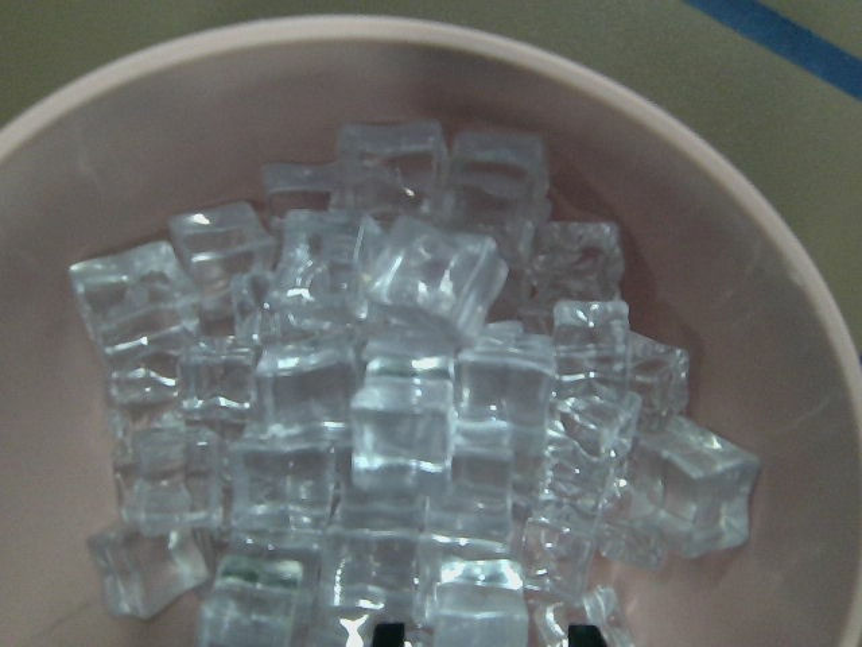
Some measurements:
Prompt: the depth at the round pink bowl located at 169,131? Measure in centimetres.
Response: It's about 12.1 cm away.

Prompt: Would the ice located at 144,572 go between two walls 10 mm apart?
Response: nope

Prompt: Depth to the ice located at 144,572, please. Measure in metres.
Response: The ice located at 144,572 sits about 0.175 m away.

